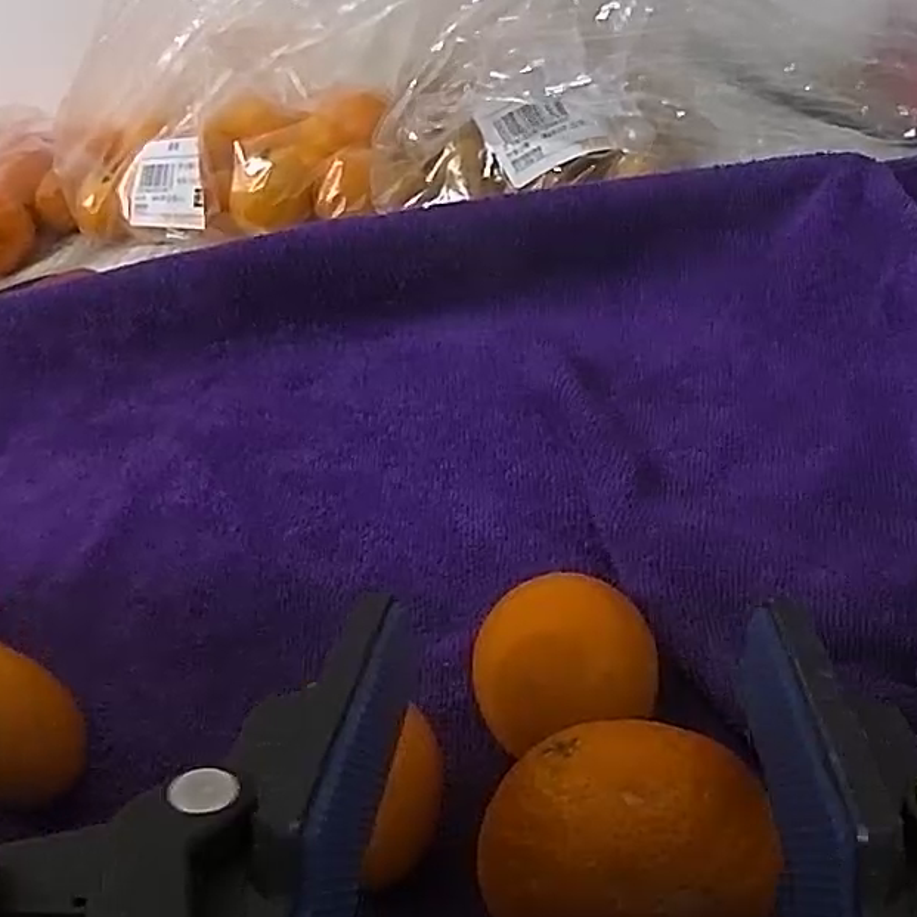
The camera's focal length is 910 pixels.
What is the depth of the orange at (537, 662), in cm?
14.8
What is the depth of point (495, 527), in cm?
19.5
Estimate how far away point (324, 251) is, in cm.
25.4
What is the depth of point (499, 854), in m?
0.108
